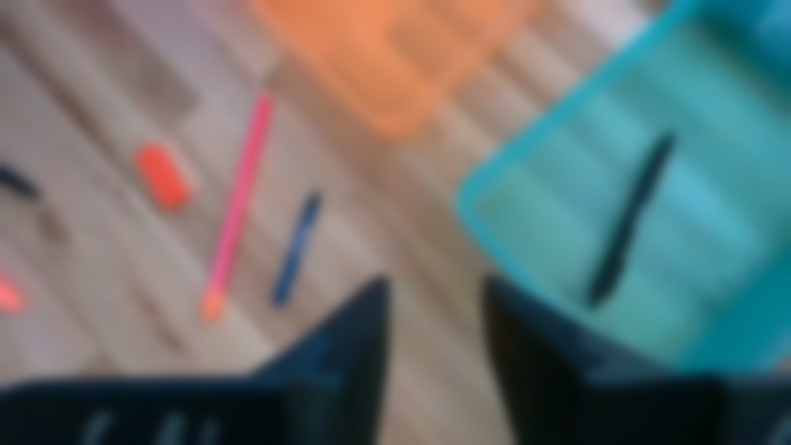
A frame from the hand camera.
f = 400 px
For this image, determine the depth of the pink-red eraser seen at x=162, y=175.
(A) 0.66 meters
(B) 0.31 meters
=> B
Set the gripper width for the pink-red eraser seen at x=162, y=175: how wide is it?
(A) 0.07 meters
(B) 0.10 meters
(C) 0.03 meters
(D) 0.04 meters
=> C
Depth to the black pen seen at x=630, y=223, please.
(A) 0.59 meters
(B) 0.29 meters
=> B
